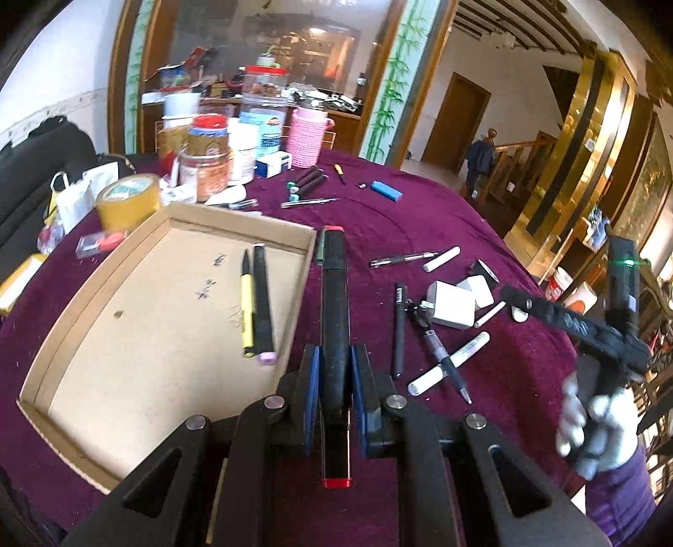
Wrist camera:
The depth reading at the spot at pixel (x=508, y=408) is 22 cm.
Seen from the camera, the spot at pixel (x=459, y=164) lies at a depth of 450 cm.
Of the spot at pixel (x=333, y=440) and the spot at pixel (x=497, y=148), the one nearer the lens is the spot at pixel (x=333, y=440).
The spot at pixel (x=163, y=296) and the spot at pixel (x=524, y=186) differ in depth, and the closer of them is the spot at pixel (x=163, y=296).
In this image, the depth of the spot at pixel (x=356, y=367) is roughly 10 cm.
